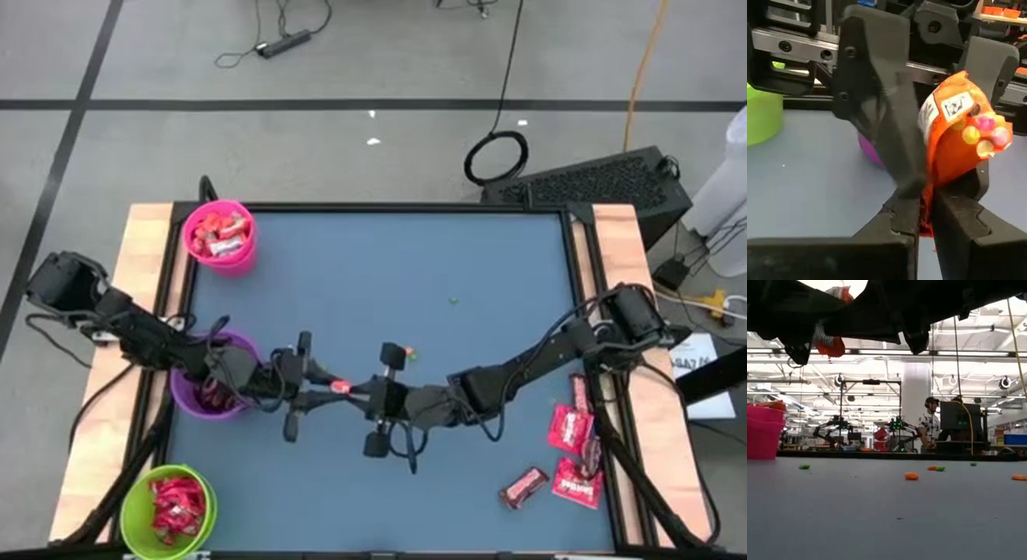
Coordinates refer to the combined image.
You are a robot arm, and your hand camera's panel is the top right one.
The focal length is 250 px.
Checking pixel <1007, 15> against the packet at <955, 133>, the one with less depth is the packet at <955, 133>.
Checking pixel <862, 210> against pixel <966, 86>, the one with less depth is pixel <966, 86>.
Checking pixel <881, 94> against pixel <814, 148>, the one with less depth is pixel <881, 94>.
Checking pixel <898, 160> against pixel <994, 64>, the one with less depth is pixel <898, 160>.
